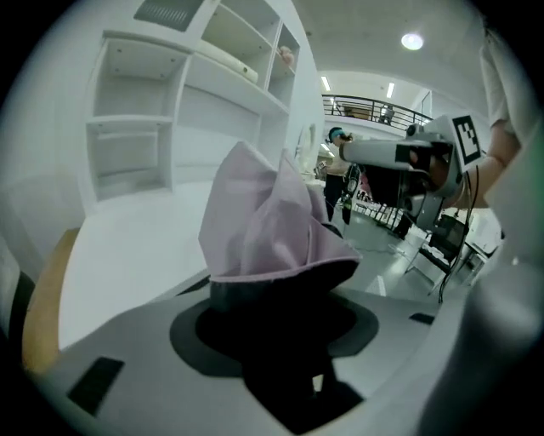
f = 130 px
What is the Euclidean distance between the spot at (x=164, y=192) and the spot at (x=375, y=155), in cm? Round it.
approx. 56 centimetres

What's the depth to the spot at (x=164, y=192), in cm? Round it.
approx. 37 centimetres

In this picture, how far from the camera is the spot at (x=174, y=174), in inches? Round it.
approx. 14 inches

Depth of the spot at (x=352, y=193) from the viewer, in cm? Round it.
approx. 137 centimetres

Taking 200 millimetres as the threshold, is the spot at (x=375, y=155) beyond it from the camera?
no

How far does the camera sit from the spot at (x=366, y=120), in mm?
approx. 2564 millimetres

